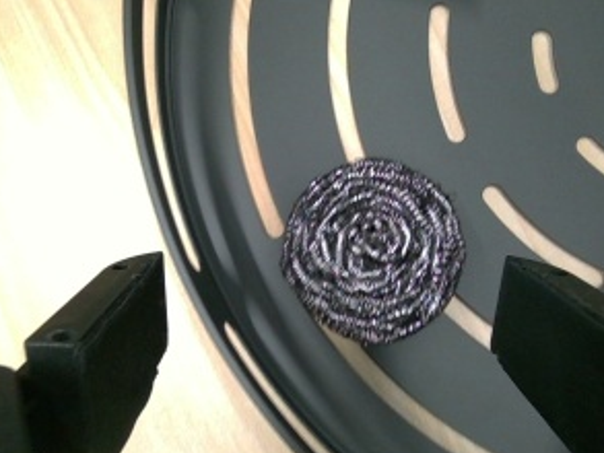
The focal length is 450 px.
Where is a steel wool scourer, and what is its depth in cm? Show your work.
Pixel: (374, 248)
Opposite edges: (294, 206), (452, 294)
Size in pixels = √((452 - 294)² + (294 - 206)²) = 181 px
Actual size ≈ 5.6 cm
Distance from the camera = focal length · actual size / size in pixels = 450 · 5.6 / 181 = 13.9 cm
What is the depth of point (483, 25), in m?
0.175
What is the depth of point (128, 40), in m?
0.175
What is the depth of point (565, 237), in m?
0.169
